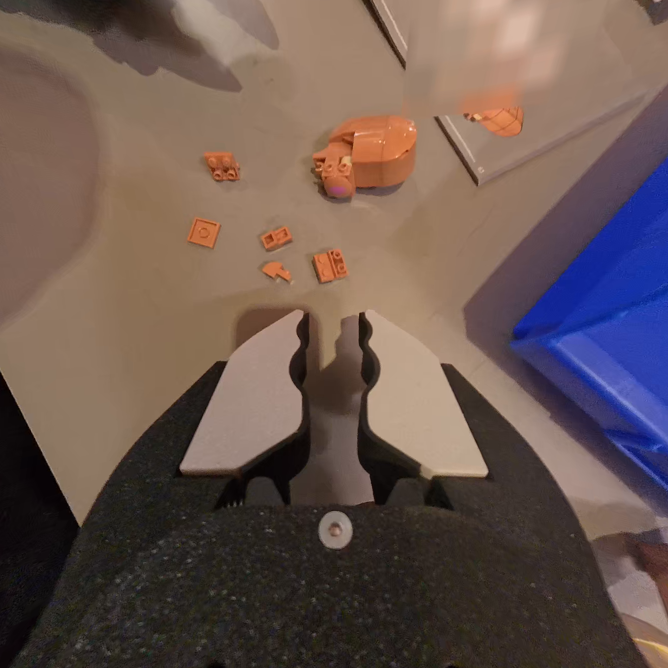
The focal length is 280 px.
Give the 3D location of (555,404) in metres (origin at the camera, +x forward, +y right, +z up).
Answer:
(0.164, 0.129, -0.041)

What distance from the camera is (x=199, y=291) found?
17.0 cm

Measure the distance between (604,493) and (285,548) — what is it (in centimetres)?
20.4

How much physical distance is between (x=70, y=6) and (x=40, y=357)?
0.746 feet

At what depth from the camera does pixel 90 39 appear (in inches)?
7.22

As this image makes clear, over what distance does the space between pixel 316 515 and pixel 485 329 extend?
0.504 ft

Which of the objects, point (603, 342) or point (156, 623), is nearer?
point (156, 623)

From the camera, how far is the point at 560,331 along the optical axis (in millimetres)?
110

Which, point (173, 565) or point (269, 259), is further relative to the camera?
point (269, 259)

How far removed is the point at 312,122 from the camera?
18.0cm

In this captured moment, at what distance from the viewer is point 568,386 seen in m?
0.13

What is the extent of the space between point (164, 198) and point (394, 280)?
150mm

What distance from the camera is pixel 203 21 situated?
0.607ft

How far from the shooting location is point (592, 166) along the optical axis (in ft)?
0.58

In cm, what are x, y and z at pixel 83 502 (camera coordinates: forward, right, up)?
(15.7, -13.9, -9.4)

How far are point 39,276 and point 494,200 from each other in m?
0.28

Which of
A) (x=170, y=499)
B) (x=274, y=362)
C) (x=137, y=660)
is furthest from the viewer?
(x=274, y=362)

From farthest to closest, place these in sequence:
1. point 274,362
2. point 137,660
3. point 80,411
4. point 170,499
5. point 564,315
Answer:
point 80,411 → point 564,315 → point 274,362 → point 170,499 → point 137,660

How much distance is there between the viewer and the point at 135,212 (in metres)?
0.17

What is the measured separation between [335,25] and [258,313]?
196 mm

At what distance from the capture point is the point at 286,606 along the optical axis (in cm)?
4.1

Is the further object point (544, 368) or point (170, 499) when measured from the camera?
point (544, 368)

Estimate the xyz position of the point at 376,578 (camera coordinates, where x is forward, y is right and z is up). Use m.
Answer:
(0.044, 0.007, -0.038)
